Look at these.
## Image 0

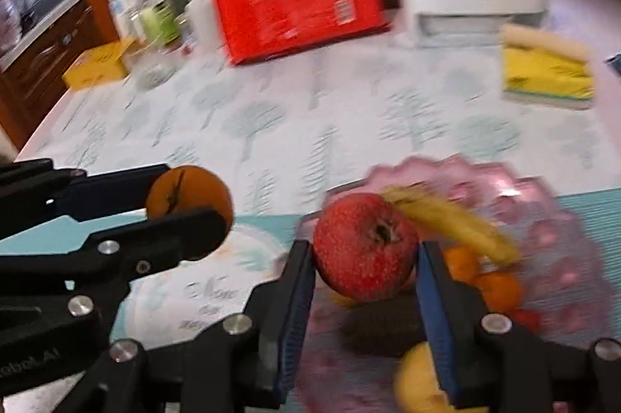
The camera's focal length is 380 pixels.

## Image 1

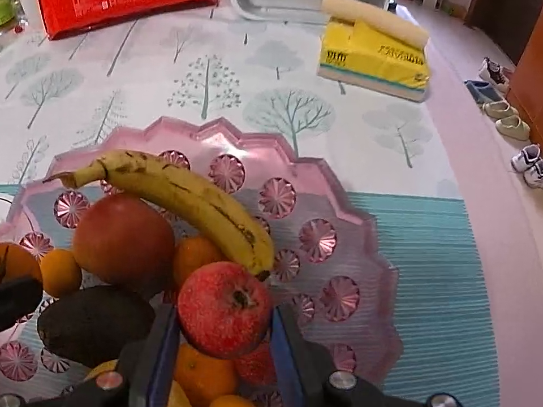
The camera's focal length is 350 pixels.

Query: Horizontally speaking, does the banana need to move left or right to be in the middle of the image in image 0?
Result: Left.
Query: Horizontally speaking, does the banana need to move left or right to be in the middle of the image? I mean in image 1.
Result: Right.
